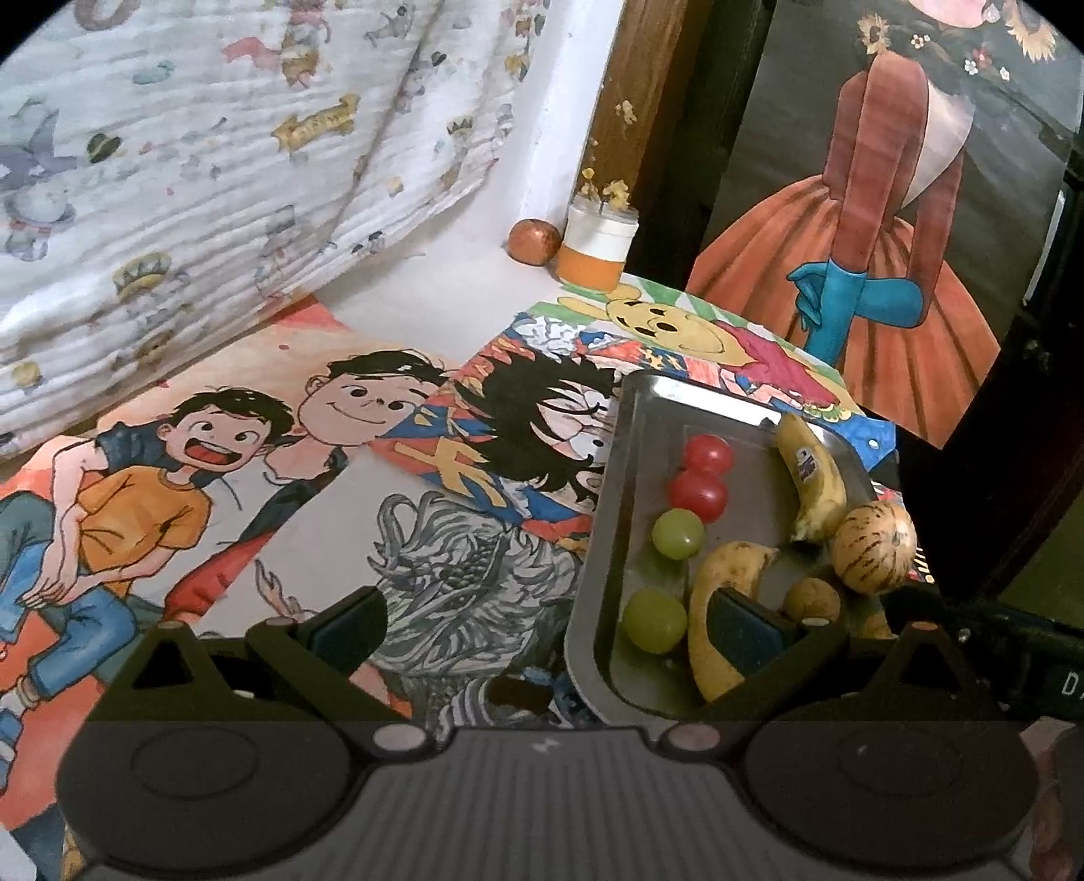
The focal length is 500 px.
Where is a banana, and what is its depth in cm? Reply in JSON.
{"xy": [811, 466], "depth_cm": 30.2}
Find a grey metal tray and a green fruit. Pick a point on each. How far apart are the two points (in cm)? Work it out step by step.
Grey metal tray: at (630, 686), depth ≈ 18.4 cm
Green fruit: at (652, 619), depth ≈ 19.4 cm
Gap across the image ≈ 2.7 cm
Depth gap = 19.4 - 18.4 = 1.0 cm
Total distance = √(gap across the image² + depth gap²) = √(2.7² + 1.0²) = 2.9 cm
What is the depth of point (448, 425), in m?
0.290
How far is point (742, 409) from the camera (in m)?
0.387
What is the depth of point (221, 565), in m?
0.174
